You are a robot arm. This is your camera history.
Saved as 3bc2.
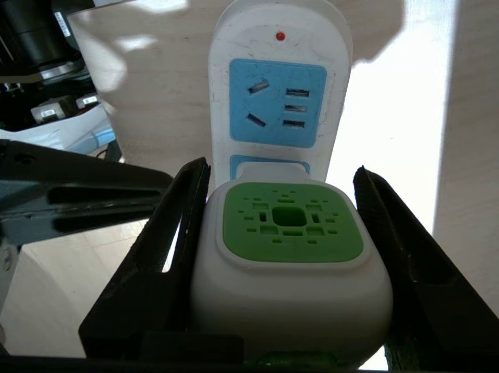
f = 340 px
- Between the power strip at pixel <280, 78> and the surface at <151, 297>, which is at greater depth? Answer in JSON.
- {"estimate": "power strip at pixel <280, 78>"}
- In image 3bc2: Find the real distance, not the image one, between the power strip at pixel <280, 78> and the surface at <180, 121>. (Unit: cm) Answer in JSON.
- {"estimate_cm": 10.2}
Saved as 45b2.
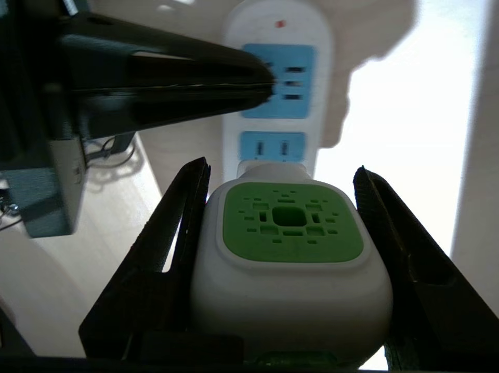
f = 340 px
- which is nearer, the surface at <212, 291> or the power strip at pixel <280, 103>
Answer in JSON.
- {"estimate": "surface at <212, 291>"}
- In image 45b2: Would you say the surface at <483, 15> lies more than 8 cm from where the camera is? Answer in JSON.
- {"estimate": true}
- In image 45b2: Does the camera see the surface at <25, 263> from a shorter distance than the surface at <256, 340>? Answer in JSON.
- {"estimate": false}
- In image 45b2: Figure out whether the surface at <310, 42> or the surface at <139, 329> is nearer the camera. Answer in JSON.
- {"estimate": "surface at <139, 329>"}
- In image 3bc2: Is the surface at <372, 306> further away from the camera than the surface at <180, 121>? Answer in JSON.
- {"estimate": false}
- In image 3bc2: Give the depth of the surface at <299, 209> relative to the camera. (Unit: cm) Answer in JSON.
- {"estimate_cm": 9.0}
